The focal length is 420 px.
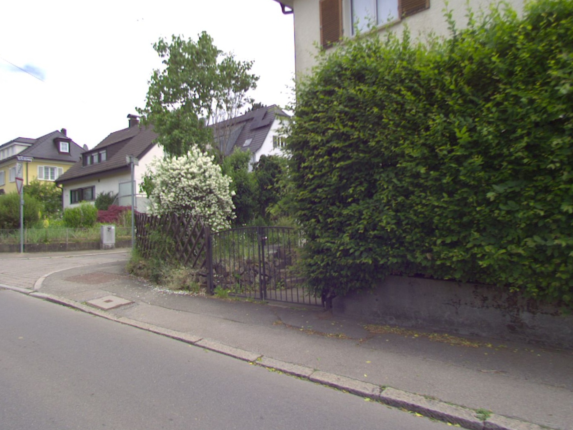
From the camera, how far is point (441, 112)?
185 inches

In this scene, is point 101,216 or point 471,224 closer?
point 471,224

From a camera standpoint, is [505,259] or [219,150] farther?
[219,150]

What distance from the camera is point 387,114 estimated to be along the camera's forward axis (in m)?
5.08

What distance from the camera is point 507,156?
4275 mm

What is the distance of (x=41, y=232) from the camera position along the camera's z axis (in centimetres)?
1887

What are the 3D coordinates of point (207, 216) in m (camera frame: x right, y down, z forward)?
(-1.55, 0.02, 8.12)

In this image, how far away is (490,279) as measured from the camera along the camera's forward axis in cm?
468

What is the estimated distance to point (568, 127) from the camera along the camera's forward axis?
13.3ft

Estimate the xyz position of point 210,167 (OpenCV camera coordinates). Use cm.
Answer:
(-160, -97, 879)

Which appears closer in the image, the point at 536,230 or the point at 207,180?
the point at 536,230

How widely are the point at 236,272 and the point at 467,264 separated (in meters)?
4.89

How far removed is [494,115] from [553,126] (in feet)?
1.70

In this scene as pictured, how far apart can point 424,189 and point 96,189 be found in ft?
99.2

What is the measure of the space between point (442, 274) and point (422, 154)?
1333 millimetres

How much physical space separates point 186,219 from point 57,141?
41184 mm

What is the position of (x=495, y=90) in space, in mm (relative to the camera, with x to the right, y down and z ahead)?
(2115, -1231, 4449)

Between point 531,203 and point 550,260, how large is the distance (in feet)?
1.78

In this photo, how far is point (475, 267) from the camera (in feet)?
15.2

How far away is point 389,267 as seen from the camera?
5015mm

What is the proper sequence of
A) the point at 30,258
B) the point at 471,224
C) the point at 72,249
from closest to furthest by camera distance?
the point at 471,224, the point at 30,258, the point at 72,249

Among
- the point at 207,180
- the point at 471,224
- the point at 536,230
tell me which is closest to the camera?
the point at 536,230

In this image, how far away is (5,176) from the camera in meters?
40.8
